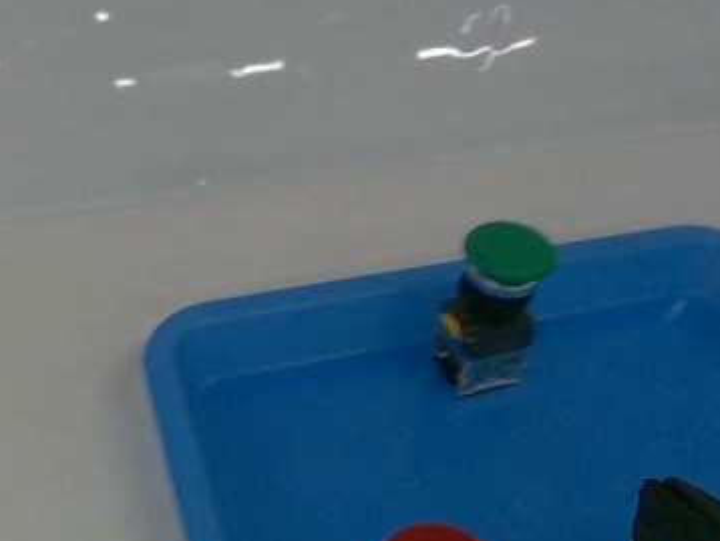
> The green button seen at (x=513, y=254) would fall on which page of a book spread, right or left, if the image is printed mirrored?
left
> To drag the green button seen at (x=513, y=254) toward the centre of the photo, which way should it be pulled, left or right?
left
